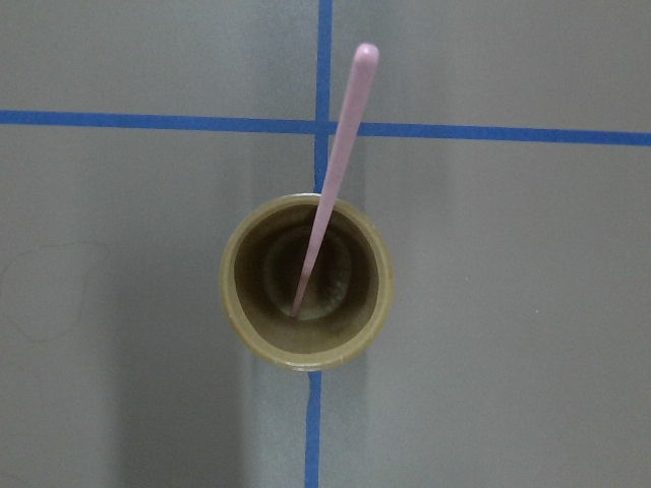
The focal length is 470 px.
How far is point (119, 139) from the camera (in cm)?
34.4
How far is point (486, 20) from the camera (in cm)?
35.4
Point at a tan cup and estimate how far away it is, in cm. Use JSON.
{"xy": [351, 268], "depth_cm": 33.2}
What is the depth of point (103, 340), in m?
0.341
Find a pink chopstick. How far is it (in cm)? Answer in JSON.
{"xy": [367, 55], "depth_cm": 14.0}
